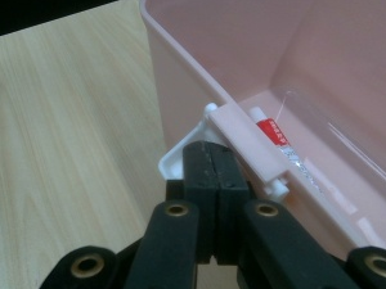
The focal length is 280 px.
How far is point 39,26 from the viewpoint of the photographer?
342 mm

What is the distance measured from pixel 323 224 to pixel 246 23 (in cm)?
17.3

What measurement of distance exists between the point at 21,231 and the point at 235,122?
0.626 feet

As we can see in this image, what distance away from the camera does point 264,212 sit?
71 millimetres

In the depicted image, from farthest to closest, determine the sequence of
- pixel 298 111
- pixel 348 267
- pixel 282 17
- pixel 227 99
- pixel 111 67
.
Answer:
pixel 111 67 → pixel 298 111 → pixel 282 17 → pixel 227 99 → pixel 348 267

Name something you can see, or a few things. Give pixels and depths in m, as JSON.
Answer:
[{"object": "white latch", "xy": [248, 146], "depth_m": 0.087}]

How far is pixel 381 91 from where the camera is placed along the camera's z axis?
21.6 centimetres

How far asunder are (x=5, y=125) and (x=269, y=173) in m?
0.27

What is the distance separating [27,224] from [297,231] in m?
0.21

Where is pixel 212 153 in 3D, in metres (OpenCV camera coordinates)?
(0.006, 0.003, 0.087)

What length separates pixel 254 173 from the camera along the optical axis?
7.8 centimetres

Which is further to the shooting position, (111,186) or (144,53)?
(144,53)

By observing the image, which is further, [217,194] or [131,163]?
[131,163]

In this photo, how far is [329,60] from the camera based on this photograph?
0.791ft

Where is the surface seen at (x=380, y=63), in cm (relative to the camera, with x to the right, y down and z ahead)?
(13.5, -5.8, 20.7)

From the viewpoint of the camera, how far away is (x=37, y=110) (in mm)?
266

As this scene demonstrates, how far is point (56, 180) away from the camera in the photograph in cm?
22.4

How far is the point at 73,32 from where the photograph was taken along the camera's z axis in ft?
1.10
